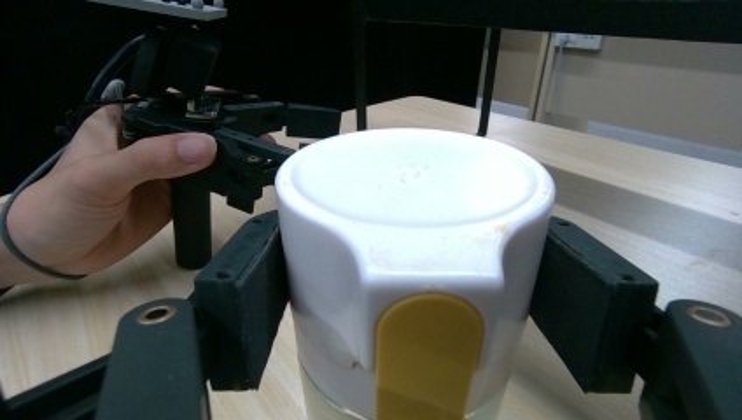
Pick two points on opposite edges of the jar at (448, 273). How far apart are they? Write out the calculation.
Actual size ≈ 5.3 cm
Edge pixels: (289, 273), (536, 273)
Apparent size = 536 - 289 = 247 px
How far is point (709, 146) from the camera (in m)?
1.052
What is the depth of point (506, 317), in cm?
7.8
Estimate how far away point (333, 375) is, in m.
0.082
